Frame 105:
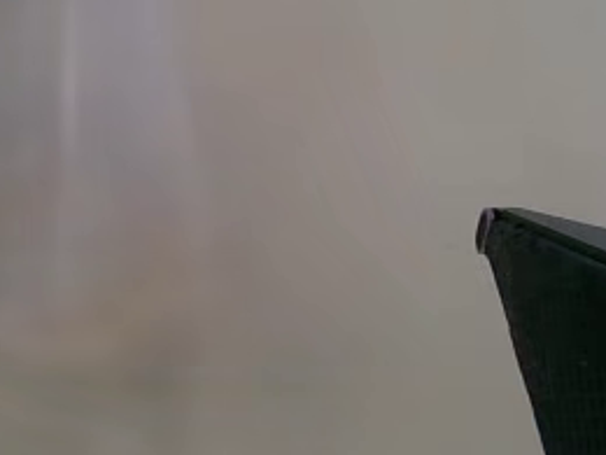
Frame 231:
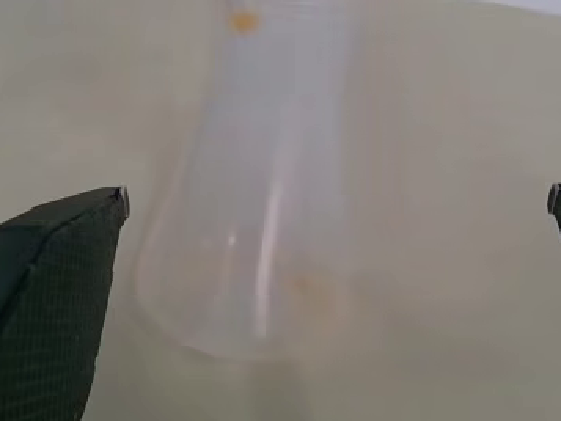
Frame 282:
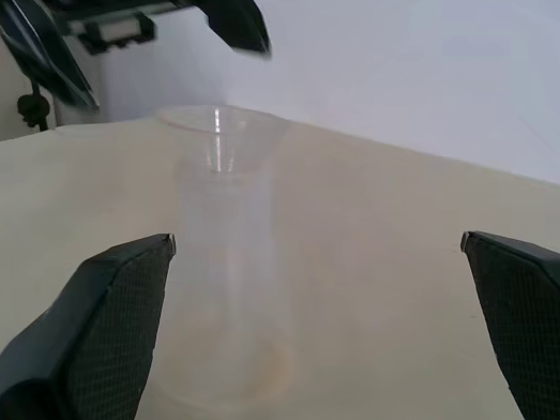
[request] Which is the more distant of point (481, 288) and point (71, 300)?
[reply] Point (481, 288)
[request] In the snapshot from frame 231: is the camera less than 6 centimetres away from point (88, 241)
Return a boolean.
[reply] False
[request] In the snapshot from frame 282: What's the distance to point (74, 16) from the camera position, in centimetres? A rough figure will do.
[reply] 21 centimetres
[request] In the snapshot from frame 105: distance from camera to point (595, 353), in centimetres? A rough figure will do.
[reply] 9 centimetres
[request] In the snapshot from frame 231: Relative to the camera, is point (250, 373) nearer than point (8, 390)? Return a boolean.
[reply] False
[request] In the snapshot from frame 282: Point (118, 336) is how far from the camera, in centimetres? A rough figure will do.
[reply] 7 centimetres
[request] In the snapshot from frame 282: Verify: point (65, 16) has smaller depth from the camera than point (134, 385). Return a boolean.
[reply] False
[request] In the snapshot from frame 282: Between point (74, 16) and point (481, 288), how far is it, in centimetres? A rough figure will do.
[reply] 21 centimetres
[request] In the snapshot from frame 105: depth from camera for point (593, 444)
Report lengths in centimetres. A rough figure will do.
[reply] 9 centimetres
